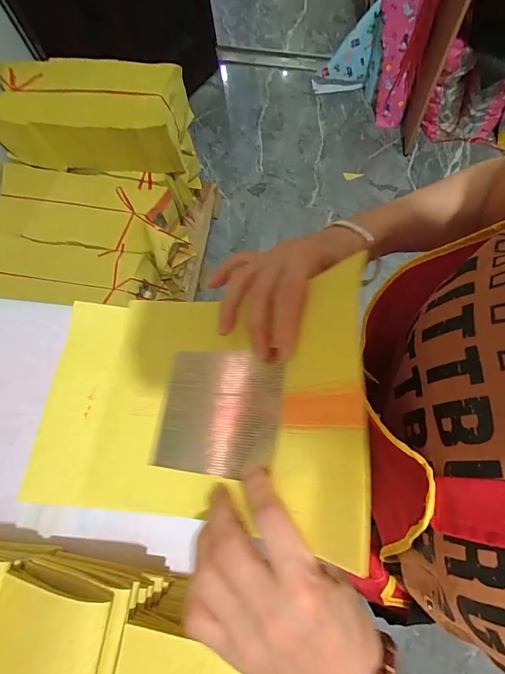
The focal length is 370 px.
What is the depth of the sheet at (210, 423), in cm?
26.3
